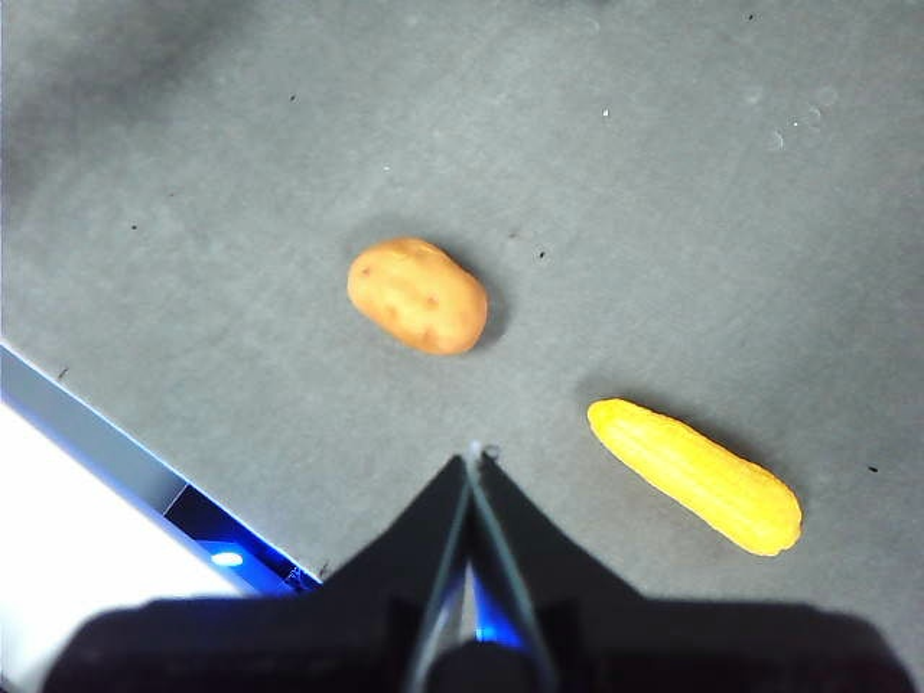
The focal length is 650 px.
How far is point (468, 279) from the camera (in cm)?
39.5
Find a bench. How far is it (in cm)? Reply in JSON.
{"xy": [650, 173], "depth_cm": 45.3}
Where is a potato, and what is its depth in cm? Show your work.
Position in the image: (419, 298)
Edge pixels: (361, 252), (478, 338)
Apparent span = √((478 - 361)² + (338 - 252)²) = 145 px
True span ≈ 9.0 cm
Distance = focal length · true span / apparent span = 650 · 9.0 / 145 = 40.3 cm
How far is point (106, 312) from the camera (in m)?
0.441
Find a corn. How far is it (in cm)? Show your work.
Position in the image: (695, 478)
Edge pixels: (674, 500), (715, 442)
Apparent span = √((715 - 674)² + (500 - 442)²) = 71 px
True span ≈ 4.1 cm
Distance = focal length · true span / apparent span = 650 · 4.1 / 71 = 37.5 cm
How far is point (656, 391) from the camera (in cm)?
42.2
